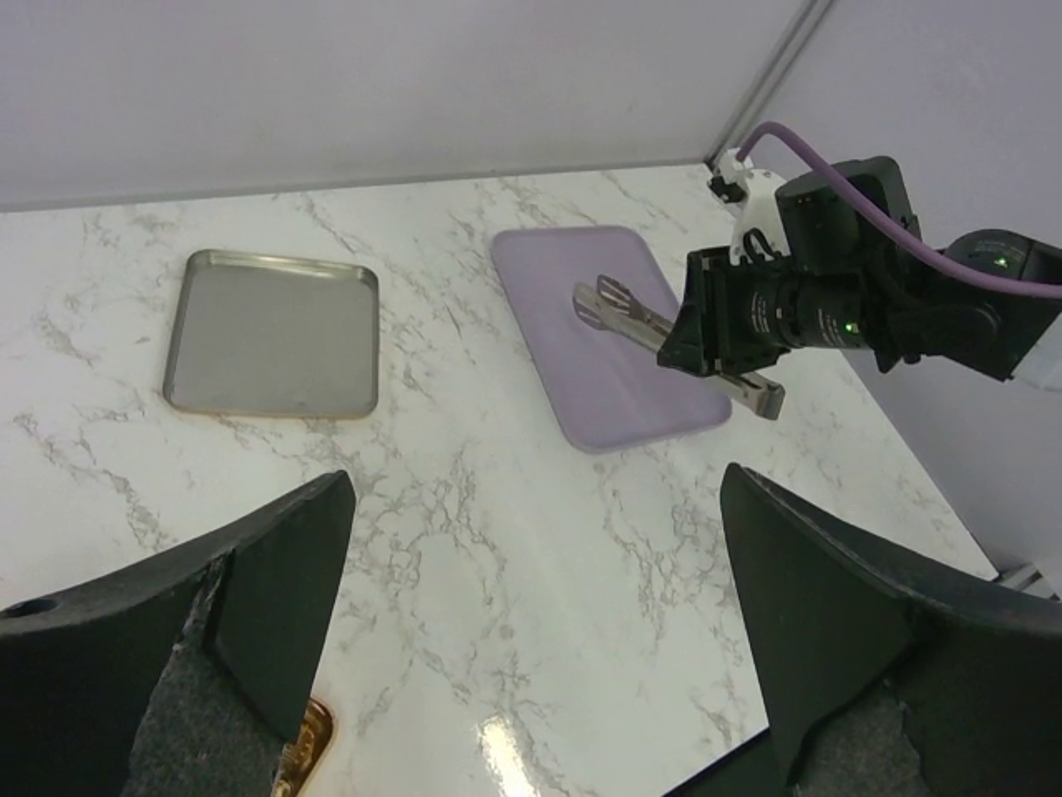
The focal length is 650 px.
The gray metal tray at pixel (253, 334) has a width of 19 centimetres.
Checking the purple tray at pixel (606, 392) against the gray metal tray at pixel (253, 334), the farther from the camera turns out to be the purple tray.
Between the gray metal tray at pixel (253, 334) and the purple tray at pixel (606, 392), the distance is 37 centimetres.
